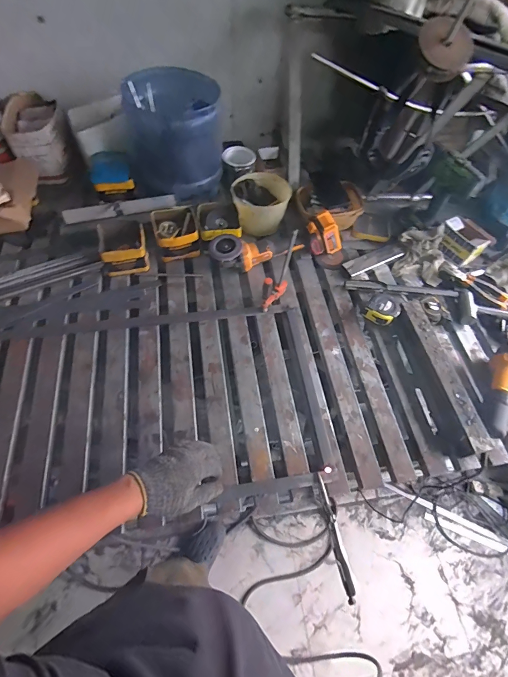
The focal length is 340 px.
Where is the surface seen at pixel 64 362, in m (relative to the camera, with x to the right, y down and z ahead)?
(-0.445, 0.057, 0.790)

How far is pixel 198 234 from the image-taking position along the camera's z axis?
0.91 meters

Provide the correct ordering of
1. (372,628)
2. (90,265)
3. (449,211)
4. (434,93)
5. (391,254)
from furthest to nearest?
(372,628)
(449,211)
(391,254)
(90,265)
(434,93)

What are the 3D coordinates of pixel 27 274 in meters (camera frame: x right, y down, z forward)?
(-0.607, -0.172, 0.899)

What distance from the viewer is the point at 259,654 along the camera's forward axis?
39.0 centimetres

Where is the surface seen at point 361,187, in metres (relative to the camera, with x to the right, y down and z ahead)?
(0.364, -0.511, 1.134)

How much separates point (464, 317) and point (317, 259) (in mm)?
429

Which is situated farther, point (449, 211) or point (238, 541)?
point (238, 541)

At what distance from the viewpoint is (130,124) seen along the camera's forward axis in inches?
36.53

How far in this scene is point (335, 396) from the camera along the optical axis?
2.616ft

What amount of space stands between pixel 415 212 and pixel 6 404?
1.19m

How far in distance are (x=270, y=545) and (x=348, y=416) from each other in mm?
891

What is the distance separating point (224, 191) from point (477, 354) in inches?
34.56

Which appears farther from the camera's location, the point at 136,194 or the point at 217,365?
the point at 136,194

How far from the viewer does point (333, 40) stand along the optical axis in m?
0.96

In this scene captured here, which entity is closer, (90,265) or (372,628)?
(90,265)

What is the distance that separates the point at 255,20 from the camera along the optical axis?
3.331ft

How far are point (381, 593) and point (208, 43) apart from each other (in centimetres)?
204.1

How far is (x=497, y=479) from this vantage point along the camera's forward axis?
5.156 feet

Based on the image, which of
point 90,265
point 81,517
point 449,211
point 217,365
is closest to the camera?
point 81,517

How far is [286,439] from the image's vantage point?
737 mm

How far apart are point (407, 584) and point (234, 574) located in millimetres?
677

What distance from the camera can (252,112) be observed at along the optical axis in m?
1.22
